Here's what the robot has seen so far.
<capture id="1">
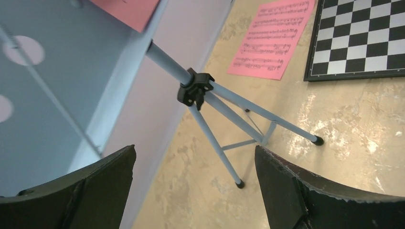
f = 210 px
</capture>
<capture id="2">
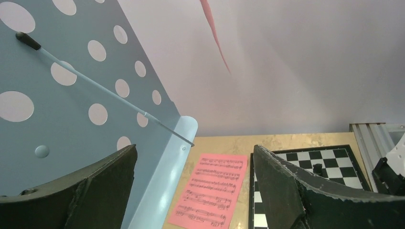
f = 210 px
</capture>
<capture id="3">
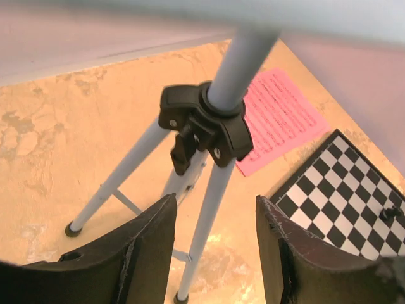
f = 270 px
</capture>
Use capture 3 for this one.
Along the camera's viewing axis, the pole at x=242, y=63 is 130 millimetres out.
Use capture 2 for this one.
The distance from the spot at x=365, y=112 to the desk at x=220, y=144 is 533 millimetres.
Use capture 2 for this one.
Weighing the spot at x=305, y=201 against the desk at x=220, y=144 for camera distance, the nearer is the spot at x=305, y=201.
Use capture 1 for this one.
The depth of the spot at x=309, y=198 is 73 millimetres.
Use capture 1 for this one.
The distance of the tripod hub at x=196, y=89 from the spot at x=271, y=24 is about 526 millimetres.
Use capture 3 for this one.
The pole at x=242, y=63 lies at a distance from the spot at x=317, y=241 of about 87 millimetres.
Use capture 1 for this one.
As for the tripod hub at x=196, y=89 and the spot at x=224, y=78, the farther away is the spot at x=224, y=78.
